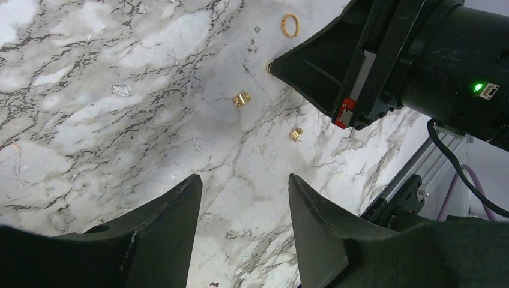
**If the gold stud at pixel (242,98) were shoved straight toward the marble at pixel (126,71), which way would it slide in the camera's view, left or right?
[a] left [b] right**
[a] left

**In a 180-degree rotated copy of this photo, is the gripper to the right of the marble at pixel (126,71)?
[a] no [b] yes**
[a] no

